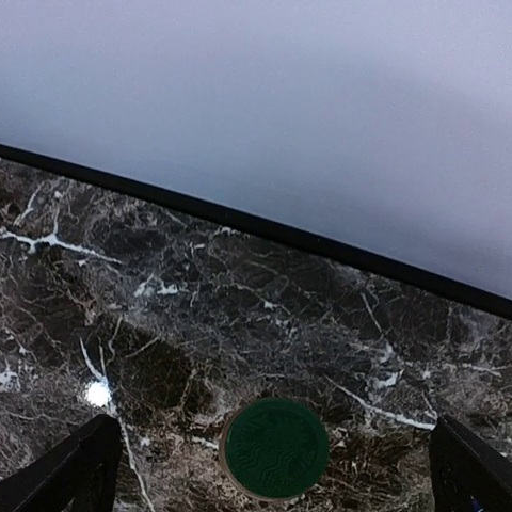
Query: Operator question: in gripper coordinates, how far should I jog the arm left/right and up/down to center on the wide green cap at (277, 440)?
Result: You'd move 1 mm to the right and 27 mm down.
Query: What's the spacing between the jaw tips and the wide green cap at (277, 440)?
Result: Close to 34 mm.
